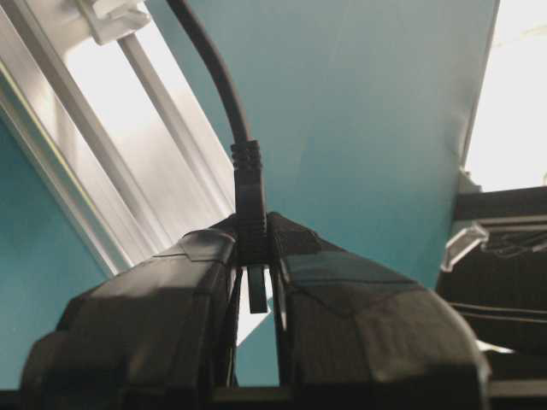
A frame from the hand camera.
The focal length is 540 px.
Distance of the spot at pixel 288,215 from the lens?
I'd estimate 274 mm.
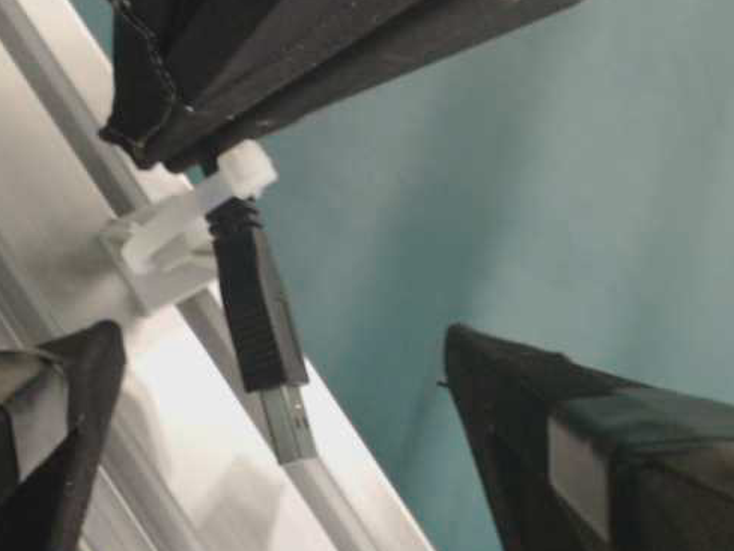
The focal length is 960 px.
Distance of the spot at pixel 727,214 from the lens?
I'd estimate 304 mm.
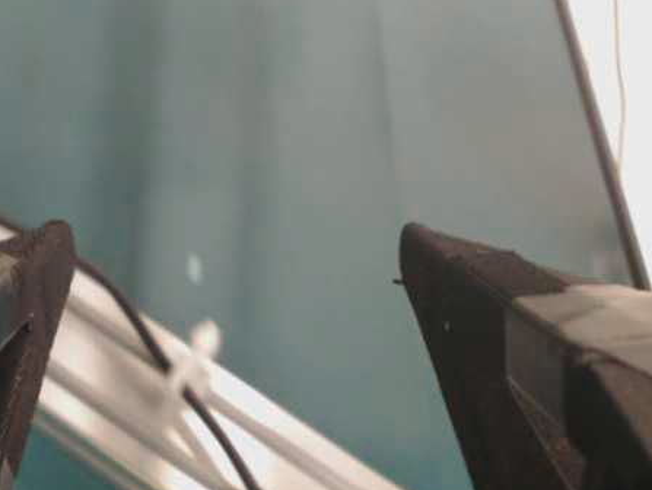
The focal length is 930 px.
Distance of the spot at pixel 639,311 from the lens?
I'd estimate 107 mm.
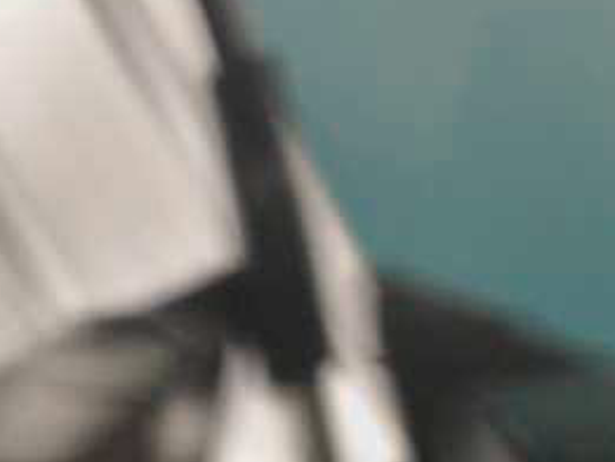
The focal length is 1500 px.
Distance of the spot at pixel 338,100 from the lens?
I'd estimate 262 mm.
